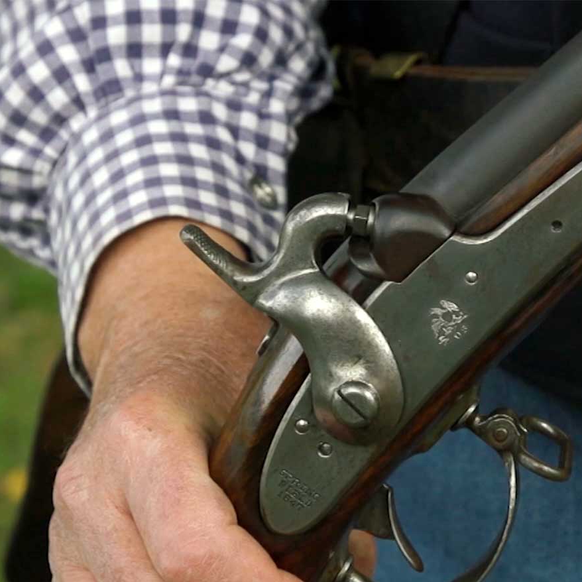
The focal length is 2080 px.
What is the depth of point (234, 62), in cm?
68.7
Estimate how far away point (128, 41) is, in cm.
68.1
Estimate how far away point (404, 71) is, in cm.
69.0
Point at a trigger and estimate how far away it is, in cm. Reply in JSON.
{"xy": [387, 524], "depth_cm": 62.5}
